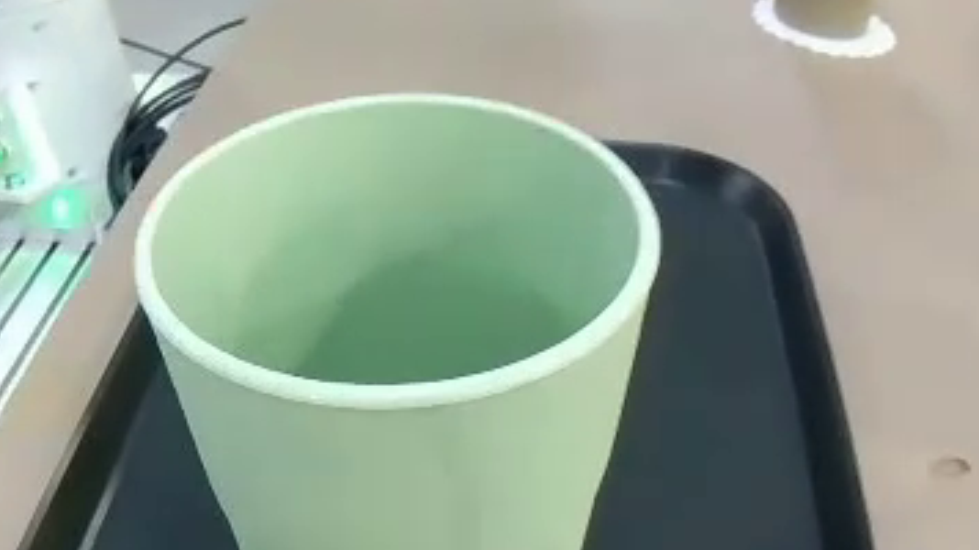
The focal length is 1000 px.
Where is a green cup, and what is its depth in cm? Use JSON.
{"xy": [394, 287], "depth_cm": 21.5}
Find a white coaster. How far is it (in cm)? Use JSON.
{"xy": [853, 48], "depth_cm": 54.7}
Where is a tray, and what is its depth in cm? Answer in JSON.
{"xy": [730, 521], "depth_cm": 30.4}
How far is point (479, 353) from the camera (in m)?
0.222
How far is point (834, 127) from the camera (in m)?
0.478
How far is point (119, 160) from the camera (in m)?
0.709
